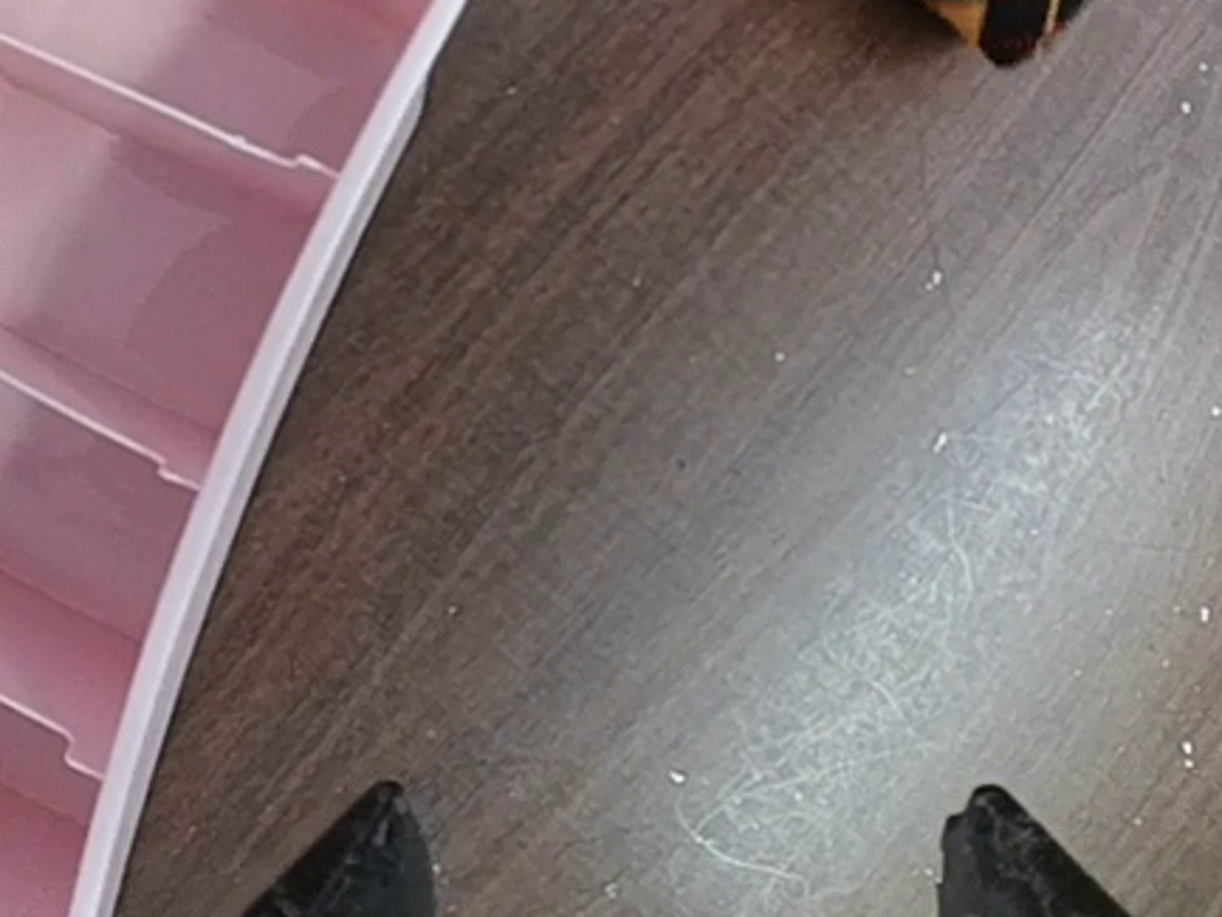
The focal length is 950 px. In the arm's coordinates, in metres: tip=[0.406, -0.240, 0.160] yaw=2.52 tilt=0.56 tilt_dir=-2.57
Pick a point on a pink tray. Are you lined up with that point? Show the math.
Pink tray: pixel (103, 1)
Going straight down, the gripper lands at: (553, 606)
Offset right in the picture ≈ -0.130 m
Offset up in the picture ≈ 0.156 m
Picture right, in the arm's axes = (cos(yaw), sin(yaw)) = (cos(2.52), sin(2.52)) = (-0.813, 0.582)
Picture up, in the arm's axes = (-sin(yaw), cos(yaw)) = (-0.582, -0.813)
Move = offset right × picture right + offset up × picture up = -0.130 × (-0.813, 0.582) + 0.156 × (-0.582, -0.813) = (0.015, -0.202) m
Goal = tip + move = (0.406, -0.240) + (0.015, -0.202) = (0.421, -0.442) m
Length of the move = √(0.015² + (-0.202)²) = 0.203 m
Lined up (within 0.02 m)? 0.203 ≥ 0.02, so no
